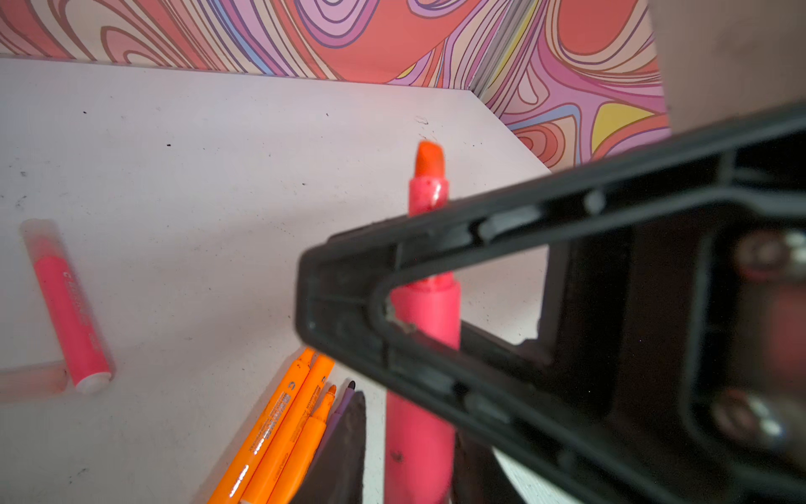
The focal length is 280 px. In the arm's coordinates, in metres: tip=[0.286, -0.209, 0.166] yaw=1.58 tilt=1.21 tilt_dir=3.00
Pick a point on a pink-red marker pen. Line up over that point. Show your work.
Pink-red marker pen: pixel (88, 368)
Going straight down, the gripper lands at: (324, 464)
Gap right in the picture ≈ -0.155 m
Gap up in the picture ≈ 0.040 m
Picture right, in the arm's axes = (cos(yaw), sin(yaw)) = (cos(1.58), sin(1.58)) = (-0.009, 1.000)
Picture up, in the arm's axes = (-sin(yaw), cos(yaw)) = (-1.000, -0.009)
Move = gap right × picture right + gap up × picture up = -0.155 × (-0.009, 1.000) + 0.040 × (-1.000, -0.009) = (-0.039, -0.155) m
Target = tip + move = (0.286, -0.209) + (-0.039, -0.155) = (0.247, -0.364) m
Distance to move = √((-0.039)² + (-0.155)²) = 0.160 m
Already lined up (within 0.02 m)? 0.160 ≥ 0.02, so no
